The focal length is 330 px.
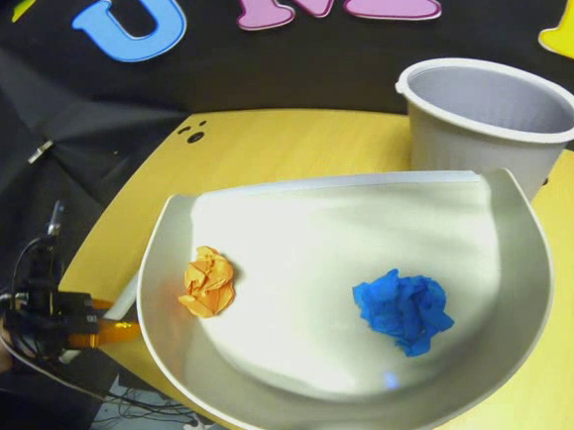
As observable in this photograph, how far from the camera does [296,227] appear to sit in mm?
185

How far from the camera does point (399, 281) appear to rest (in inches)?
5.94

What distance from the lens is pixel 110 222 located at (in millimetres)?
753

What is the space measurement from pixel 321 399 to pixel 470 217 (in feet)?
0.456

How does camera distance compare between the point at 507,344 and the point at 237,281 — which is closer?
the point at 507,344

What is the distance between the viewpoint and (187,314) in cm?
16.3

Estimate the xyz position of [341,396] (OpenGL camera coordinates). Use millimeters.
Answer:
(23, -96, -124)

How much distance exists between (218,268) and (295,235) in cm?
4.9

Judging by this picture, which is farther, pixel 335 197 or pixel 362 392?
pixel 335 197

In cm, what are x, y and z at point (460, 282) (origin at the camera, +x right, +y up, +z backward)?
(9.0, -3.7, -14.3)

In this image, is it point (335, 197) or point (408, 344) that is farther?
point (335, 197)

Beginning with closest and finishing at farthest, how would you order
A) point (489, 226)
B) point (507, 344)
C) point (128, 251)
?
point (507, 344) → point (489, 226) → point (128, 251)

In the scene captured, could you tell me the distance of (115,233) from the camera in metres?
0.710

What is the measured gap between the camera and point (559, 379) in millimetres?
228

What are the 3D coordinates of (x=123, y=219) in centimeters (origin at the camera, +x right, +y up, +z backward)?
(-41.5, 0.7, -73.3)

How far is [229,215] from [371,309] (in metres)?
0.108

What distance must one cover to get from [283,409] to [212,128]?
86.3 cm

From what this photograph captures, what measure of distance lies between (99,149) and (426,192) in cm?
114.5

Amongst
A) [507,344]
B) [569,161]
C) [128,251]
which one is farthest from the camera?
[128,251]

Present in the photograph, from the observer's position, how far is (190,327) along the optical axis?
15.7cm

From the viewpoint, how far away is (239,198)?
0.199 metres

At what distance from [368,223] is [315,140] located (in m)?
0.530

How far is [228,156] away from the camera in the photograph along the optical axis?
736 millimetres
